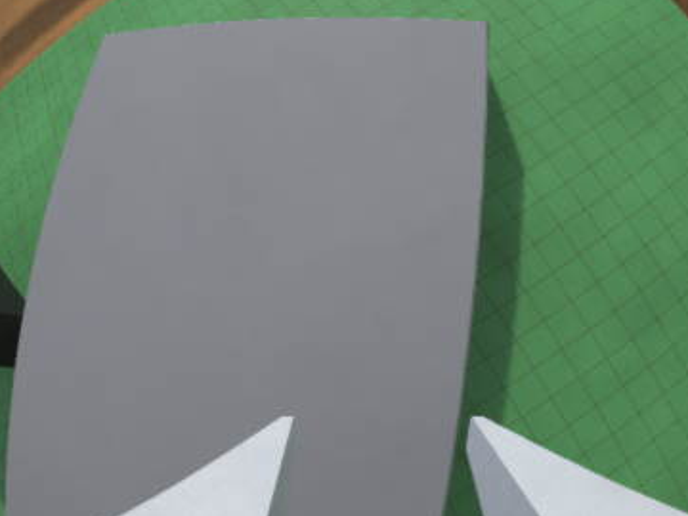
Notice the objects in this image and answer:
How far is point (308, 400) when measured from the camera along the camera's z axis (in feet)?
0.458

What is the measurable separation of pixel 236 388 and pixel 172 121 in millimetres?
97

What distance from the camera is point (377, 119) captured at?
6.05 inches

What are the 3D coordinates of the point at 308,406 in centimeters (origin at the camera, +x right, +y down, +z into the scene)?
(-1.0, 4.3, 13.9)

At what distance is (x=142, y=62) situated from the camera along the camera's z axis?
0.179 m

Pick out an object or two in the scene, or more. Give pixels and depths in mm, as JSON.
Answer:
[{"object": "box", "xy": [260, 287], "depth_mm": 149}]

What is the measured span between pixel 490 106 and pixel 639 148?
0.198ft

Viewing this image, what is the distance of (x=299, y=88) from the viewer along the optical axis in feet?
0.530

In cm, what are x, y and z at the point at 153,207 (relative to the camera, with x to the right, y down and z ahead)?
(-6.6, -1.7, 16.3)

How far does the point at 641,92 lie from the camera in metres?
0.164

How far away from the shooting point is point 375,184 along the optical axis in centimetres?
14.9

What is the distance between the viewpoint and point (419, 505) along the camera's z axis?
12.7cm

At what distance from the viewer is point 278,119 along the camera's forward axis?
6.32 inches
